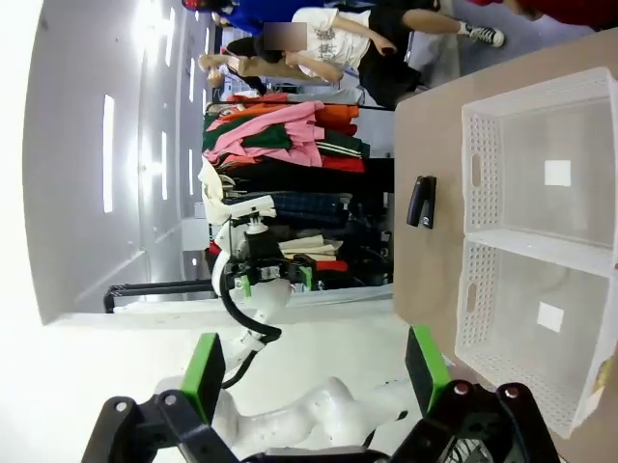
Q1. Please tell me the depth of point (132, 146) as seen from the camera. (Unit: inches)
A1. 137.2in

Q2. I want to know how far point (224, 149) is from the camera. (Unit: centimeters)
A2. 175.3cm

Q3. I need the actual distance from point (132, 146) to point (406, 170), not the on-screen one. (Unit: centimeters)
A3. 352.7cm

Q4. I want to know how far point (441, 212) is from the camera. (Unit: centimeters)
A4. 72.6cm

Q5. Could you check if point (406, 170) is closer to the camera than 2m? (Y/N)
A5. Y

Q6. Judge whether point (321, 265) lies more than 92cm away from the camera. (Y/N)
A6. Y

